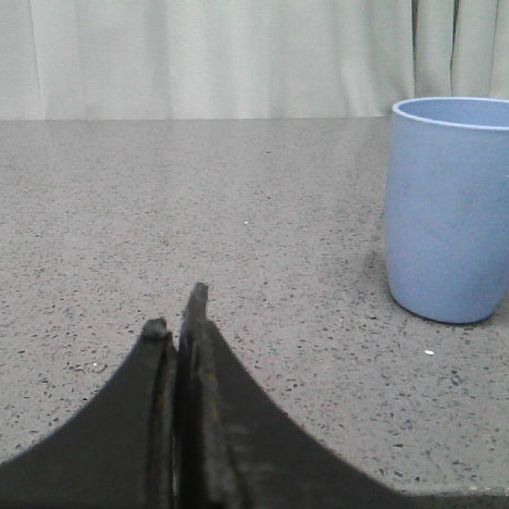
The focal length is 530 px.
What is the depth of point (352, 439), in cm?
20.8
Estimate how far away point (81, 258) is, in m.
0.358
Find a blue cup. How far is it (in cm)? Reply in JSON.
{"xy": [459, 187], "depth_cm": 24.1}
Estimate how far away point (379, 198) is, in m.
0.455
